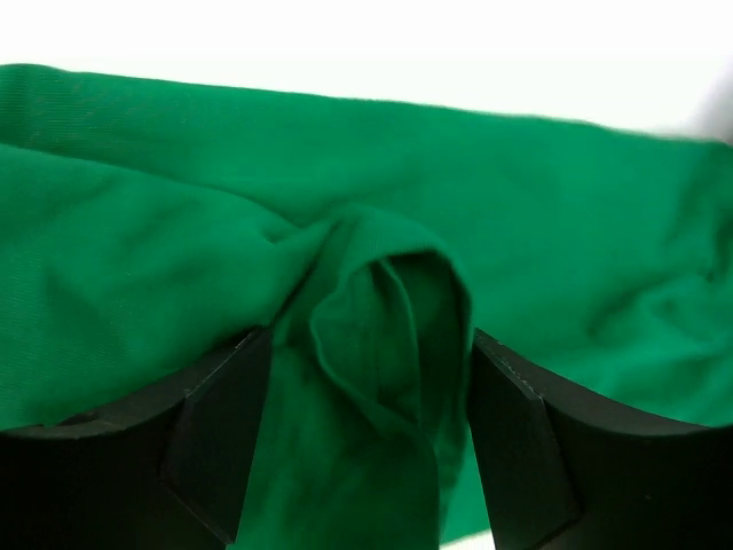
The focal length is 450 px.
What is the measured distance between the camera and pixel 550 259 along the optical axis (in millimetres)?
169

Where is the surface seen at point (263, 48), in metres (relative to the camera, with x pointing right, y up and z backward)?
(-0.030, 0.068, -0.136)

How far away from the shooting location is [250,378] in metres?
0.123

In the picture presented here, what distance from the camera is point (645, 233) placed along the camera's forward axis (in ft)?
0.607

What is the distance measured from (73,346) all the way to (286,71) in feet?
0.326

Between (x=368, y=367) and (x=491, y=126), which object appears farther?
(x=491, y=126)

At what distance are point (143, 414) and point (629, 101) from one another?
213mm

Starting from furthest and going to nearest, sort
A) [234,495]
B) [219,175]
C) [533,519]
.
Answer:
[219,175]
[234,495]
[533,519]

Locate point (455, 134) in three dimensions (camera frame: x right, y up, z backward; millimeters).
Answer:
(32, 48, -155)

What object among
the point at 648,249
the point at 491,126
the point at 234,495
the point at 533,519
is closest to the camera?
the point at 533,519

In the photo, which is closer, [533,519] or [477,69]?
[533,519]

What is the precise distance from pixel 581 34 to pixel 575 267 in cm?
9.0

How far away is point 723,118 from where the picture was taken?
21.3cm

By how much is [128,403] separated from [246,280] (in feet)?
0.157

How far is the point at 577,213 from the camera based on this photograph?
17.4 centimetres

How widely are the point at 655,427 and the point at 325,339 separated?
0.293 feet

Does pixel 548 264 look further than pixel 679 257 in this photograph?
No

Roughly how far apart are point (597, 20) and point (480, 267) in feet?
0.361

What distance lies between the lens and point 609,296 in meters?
0.178

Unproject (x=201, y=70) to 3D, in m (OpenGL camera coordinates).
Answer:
(-0.048, 0.060, -0.132)

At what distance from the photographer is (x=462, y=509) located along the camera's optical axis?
0.545ft

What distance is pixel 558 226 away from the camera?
0.559 ft

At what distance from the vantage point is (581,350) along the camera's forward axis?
0.172 m
